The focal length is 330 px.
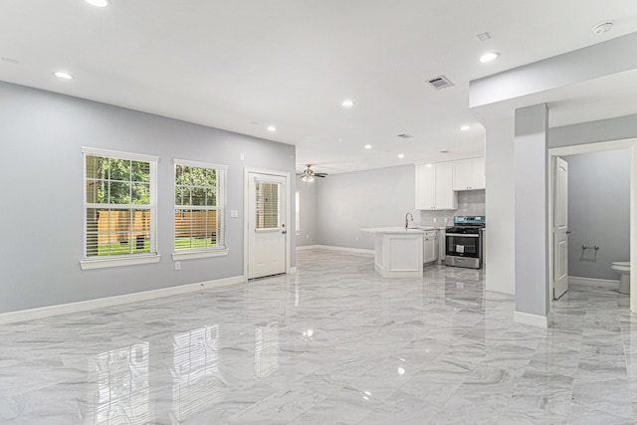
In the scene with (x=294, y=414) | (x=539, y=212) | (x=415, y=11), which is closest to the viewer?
(x=294, y=414)

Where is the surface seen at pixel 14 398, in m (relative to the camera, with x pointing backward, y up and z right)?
(-2.20, -1.25, -2.04)

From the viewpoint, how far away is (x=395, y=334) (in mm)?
3373

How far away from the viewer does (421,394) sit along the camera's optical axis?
7.35 ft

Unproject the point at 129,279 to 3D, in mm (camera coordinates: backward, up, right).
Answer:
(-4684, -952, -2692)

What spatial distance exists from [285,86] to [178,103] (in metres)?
1.61

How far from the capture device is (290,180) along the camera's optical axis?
6.93 meters

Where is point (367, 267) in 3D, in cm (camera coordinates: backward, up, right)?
(-784, -131, 118)

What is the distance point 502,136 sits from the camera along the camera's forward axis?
5.07 m

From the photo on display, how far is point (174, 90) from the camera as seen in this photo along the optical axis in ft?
13.1

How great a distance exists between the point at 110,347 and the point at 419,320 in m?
3.21

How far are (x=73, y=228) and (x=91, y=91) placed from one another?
1743 mm

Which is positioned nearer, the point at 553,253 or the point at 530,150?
the point at 530,150

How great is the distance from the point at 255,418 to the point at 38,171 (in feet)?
13.1

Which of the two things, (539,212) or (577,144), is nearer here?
(539,212)

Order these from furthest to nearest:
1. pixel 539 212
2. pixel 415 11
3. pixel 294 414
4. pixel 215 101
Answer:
pixel 215 101 > pixel 539 212 > pixel 415 11 > pixel 294 414

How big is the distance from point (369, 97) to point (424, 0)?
1.91 meters

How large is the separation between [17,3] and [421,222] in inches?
343

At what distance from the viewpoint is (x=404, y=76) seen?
3549 mm

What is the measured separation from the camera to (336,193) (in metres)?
11.3

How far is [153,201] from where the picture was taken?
196 inches

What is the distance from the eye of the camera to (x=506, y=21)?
255cm

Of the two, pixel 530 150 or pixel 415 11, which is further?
pixel 530 150
